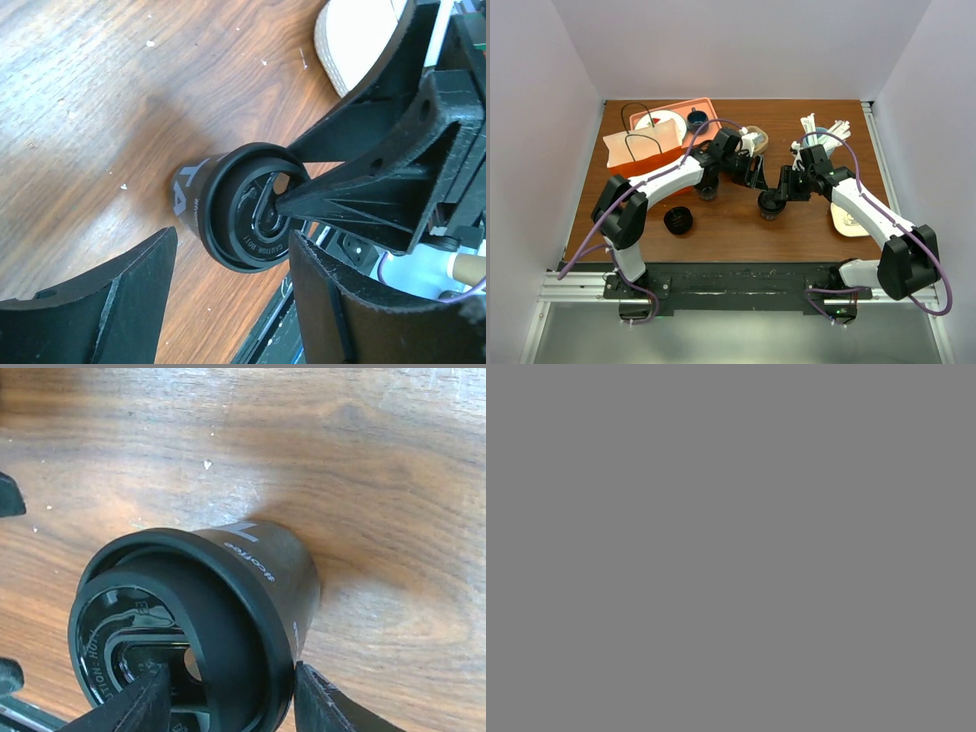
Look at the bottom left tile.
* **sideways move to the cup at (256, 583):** Right 0.3 inches.
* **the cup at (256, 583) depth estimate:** 5.4 inches.
